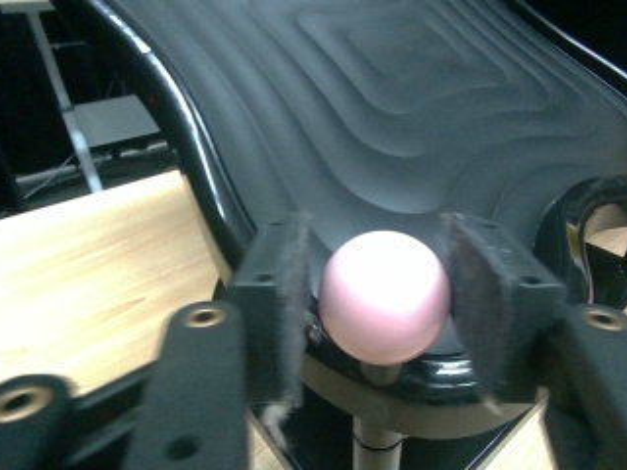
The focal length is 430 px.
Question: Would the pink ball near (383, 292) go between two walls 0.51 inches apart?
Answer: no

